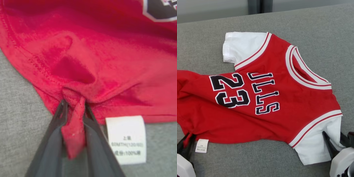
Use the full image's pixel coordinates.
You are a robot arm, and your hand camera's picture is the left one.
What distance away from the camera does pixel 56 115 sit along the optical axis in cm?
7.5

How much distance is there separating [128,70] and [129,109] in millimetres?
34

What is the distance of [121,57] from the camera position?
115mm

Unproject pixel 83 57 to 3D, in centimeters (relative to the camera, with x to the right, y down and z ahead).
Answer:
(-0.4, -2.4, 9.2)

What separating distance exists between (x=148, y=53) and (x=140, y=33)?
0.068 ft

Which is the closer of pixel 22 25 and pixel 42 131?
pixel 42 131

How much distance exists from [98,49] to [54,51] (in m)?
0.040

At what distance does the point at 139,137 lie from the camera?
0.082 meters

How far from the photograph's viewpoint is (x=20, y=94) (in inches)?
3.28

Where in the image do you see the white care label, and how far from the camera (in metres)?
(127, 138), 0.081 metres

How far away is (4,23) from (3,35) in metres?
0.012

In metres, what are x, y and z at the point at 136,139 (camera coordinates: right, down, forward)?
(0.031, 0.033, 0.082)

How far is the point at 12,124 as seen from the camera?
0.075 meters

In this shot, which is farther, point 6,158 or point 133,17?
point 133,17

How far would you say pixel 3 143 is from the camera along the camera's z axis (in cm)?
6.9

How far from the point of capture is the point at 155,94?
107mm

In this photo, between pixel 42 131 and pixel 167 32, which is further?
pixel 167 32

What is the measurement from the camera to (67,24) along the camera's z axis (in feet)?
0.368
